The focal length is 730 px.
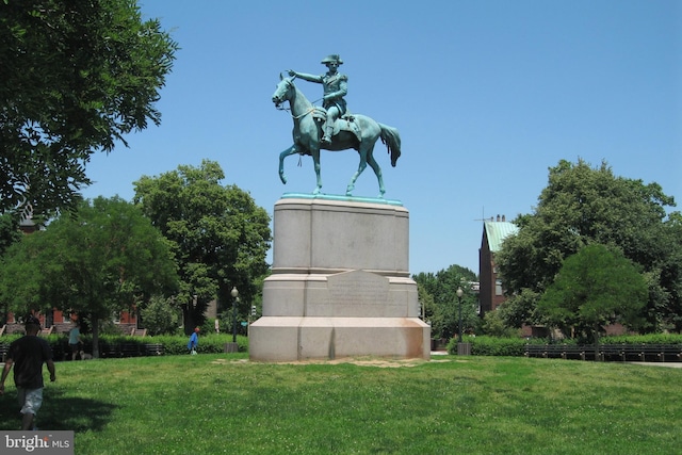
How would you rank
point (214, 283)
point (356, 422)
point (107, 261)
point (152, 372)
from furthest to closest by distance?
point (214, 283), point (107, 261), point (152, 372), point (356, 422)

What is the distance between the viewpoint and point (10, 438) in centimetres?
982

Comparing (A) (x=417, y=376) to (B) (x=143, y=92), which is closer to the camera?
(B) (x=143, y=92)

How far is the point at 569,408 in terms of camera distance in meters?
14.5

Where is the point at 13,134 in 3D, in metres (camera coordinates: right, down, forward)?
(-5.13, -1.45, 11.39)

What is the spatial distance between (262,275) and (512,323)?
67.0 ft

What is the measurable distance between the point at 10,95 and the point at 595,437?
10.4 metres

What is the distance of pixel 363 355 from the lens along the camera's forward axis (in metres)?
22.6

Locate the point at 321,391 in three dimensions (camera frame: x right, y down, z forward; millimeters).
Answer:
(-426, 3543, 15703)

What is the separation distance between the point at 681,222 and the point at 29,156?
61418 mm

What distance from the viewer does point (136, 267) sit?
3803cm

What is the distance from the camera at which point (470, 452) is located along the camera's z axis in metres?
11.0

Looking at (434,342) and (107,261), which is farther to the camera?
(434,342)

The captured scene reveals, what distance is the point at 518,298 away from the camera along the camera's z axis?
2080 inches

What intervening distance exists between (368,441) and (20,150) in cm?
700

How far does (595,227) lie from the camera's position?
50281mm

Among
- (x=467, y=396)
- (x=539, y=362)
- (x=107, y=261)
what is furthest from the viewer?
(x=107, y=261)

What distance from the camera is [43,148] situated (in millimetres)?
10828

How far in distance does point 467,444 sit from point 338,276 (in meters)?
11.9

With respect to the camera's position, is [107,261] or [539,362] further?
[107,261]

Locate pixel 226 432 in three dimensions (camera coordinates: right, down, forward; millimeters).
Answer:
(-1905, 3402, 12094)

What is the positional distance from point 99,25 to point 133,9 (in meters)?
1.11

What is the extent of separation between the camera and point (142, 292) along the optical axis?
150 feet
